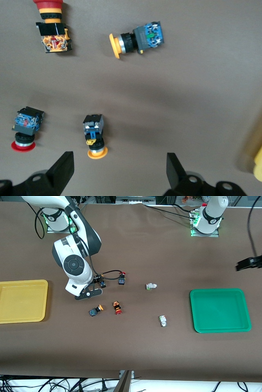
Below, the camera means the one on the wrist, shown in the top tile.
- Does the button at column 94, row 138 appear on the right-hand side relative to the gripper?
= Nope.
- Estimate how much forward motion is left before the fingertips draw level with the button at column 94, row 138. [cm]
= 11.7
